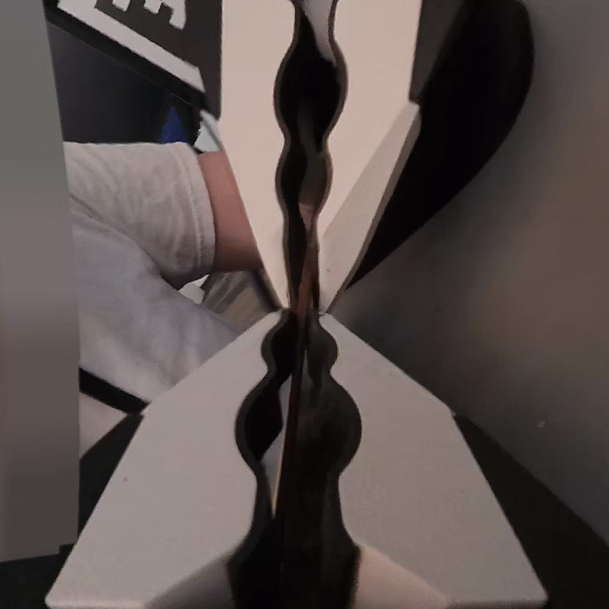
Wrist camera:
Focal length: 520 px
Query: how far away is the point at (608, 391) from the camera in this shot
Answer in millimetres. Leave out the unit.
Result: 142
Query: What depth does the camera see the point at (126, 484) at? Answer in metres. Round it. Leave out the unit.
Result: 0.08
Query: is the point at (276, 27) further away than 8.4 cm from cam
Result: yep
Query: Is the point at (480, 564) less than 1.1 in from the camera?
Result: nope
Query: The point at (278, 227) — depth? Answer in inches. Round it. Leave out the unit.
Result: 6
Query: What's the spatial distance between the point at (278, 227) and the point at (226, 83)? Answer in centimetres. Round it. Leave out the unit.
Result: 5
